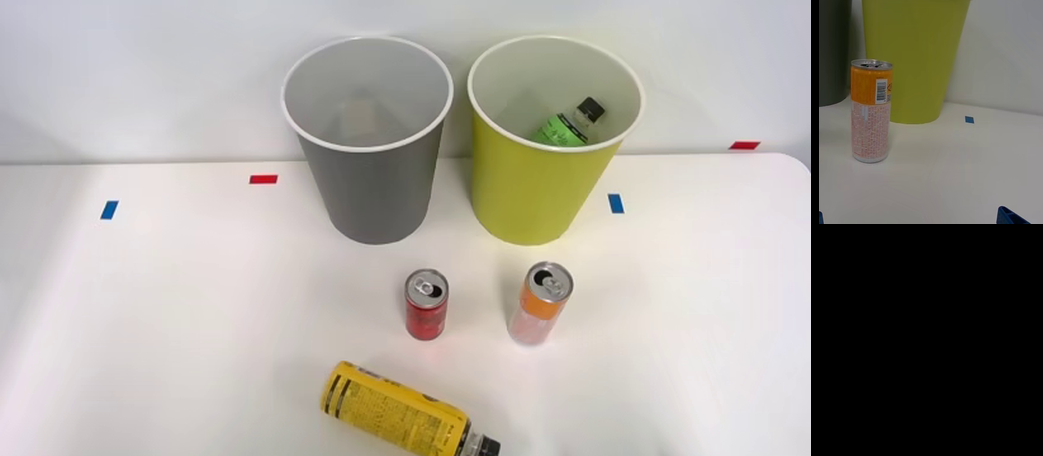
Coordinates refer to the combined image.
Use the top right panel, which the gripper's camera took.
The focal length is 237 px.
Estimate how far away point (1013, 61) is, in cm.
56.0
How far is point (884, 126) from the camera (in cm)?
31.5
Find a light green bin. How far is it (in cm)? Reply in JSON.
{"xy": [914, 51], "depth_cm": 39.5}
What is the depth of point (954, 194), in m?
0.297
